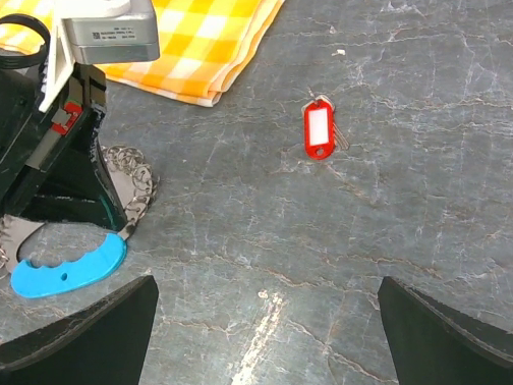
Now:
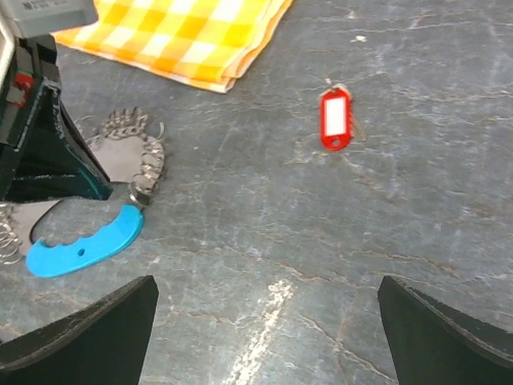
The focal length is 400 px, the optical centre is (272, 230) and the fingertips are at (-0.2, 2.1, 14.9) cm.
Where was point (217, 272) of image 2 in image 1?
[207, 281]
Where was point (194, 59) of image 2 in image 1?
[181, 75]
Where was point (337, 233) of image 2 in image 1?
[323, 239]
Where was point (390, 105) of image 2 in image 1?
[371, 114]
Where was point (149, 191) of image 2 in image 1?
[140, 204]
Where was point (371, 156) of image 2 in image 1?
[353, 164]
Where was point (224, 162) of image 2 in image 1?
[212, 174]
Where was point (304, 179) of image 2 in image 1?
[290, 188]
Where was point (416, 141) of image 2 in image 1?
[397, 148]
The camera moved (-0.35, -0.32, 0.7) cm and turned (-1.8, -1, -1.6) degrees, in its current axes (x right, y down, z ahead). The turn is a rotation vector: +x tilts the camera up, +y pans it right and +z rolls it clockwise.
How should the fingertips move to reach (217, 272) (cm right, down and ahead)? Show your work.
Same point in image 1: (207, 281)
Lens distortion: small
With the camera's turn undone = (207, 281) rotated by (1.8, 1, 1.6) degrees = (213, 266)
Disparity in y = 266 - 272 = -6 px, too small to triangulate
Depth by eye ≈ 28.6 cm
Right of the camera = (x - centre x) × depth / focal length = (217 - 272) × 28.6 / 400 = -3.9 cm
Down from the camera = (y - centre y) × depth / focal length = (272 - 230) × 28.6 / 400 = 3.0 cm
From the fingertips = (right, down, depth) - fingertips = (-3.9, 3.0, 28.6) - (-0.2, 2.1, 14.9) = (-3.7, 0.9, 13.7) cm
Between the fingers? no
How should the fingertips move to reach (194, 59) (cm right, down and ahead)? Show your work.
Same point in image 1: (181, 75)
Lens distortion: small
With the camera's turn undone = (181, 75) rotated by (1.8, 1, 1.6) degrees = (192, 59)
Disparity in x = 192 - 194 = -2 px, too small to triangulate
Depth by eye ≈ 34.2 cm
Right of the camera = (x - centre x) × depth / focal length = (194 - 272) × 34.2 / 400 = -6.7 cm
Down from the camera = (y - centre y) × depth / focal length = (59 - 230) × 34.2 / 400 = -14.6 cm
From the fingertips = (right, down, depth) - fingertips = (-6.7, -14.6, 34.2) - (-0.2, 2.1, 14.9) = (-6.5, -16.7, 19.3) cm
Between the fingers? no
